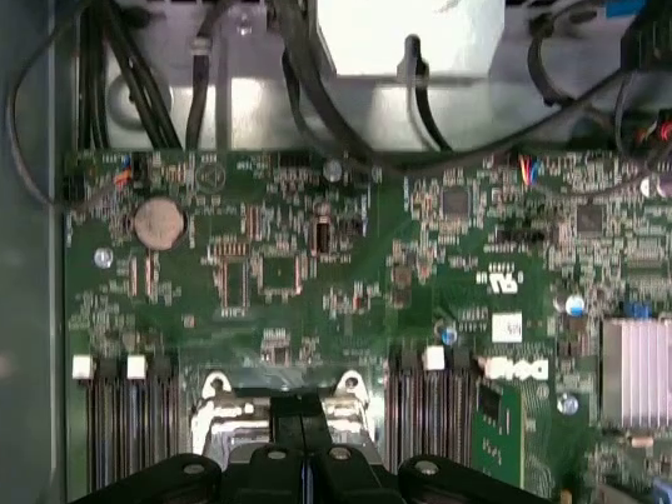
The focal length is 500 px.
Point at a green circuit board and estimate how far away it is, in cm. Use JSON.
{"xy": [278, 270], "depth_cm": 20.6}
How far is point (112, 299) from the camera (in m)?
0.204
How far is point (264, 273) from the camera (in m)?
0.206
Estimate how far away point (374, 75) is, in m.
0.125
